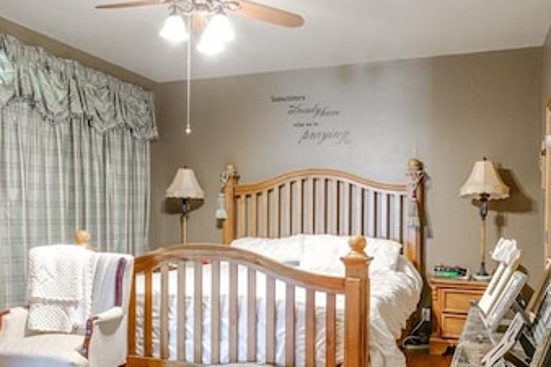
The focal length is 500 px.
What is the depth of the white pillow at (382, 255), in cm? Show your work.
Edge pixels: (366, 250), (402, 250)
Physical size ~ 28.3 cm
Apparent size = 402 - 366 = 36 px
Depth = focal length * physical size / apparent size = 500 * 28.3 / 36 = 393.1 cm
